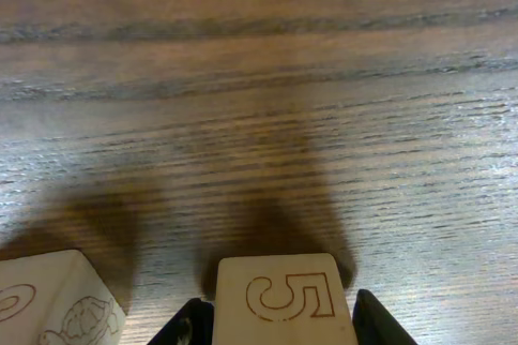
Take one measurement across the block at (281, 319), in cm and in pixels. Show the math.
Actual span: about 2.9 cm
Opposite edges: (215, 319), (350, 319)
Apparent span = 350 - 215 = 135 px
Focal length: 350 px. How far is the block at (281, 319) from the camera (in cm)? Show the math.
Depth = focal length * actual span / apparent span = 350 * 2.9 / 135 = 7.5 cm
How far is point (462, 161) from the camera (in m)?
0.08
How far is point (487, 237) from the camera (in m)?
0.09
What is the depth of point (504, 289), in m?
0.10
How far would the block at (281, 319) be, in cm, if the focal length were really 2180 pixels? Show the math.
Depth = focal length * actual span / apparent span = 2180 * 2.9 / 135 = 46.8 cm
